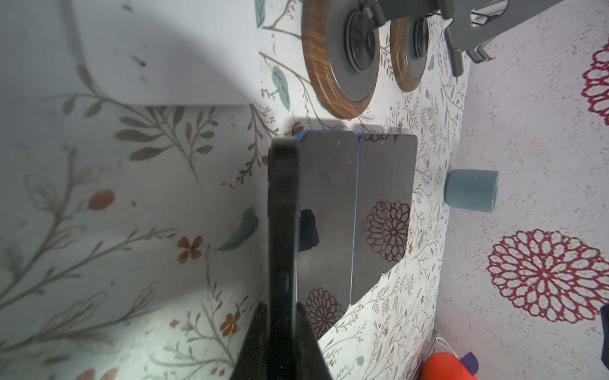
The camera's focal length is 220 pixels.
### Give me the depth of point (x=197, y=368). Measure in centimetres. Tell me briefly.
Estimated at 10.7 cm.

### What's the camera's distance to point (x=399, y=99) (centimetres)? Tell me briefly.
Maybe 26.2 cm.

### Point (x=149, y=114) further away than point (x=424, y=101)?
nope

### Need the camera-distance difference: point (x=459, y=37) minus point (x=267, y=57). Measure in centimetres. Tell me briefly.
Depth difference is 2.1 cm.

